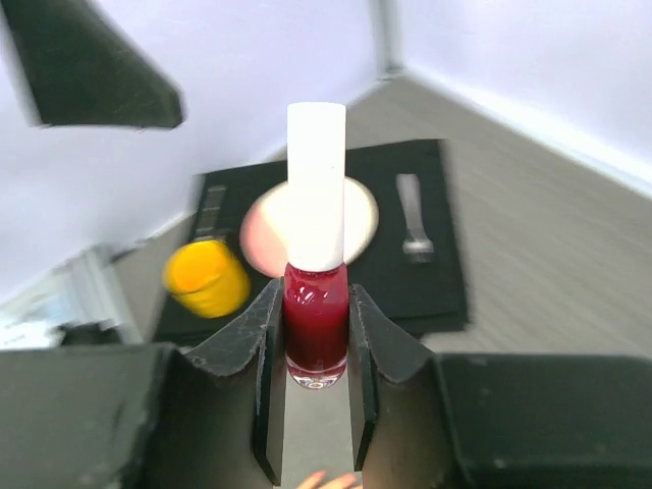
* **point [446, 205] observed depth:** 60.8 centimetres
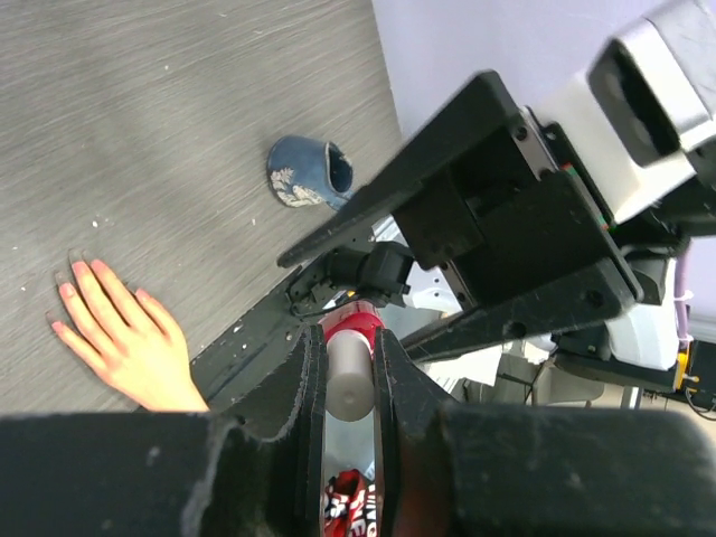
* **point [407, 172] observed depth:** 18.5 centimetres
